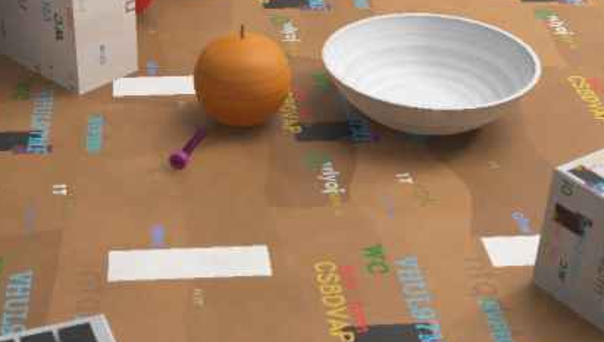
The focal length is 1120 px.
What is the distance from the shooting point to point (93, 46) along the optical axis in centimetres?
77.5

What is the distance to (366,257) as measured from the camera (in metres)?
0.634

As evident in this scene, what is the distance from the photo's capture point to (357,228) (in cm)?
65.8

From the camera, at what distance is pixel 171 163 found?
2.308ft

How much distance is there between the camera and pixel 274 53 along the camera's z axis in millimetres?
731

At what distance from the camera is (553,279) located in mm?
607

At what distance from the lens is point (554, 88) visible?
0.819 m

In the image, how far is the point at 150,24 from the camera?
88.8 cm

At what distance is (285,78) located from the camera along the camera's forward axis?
736 mm
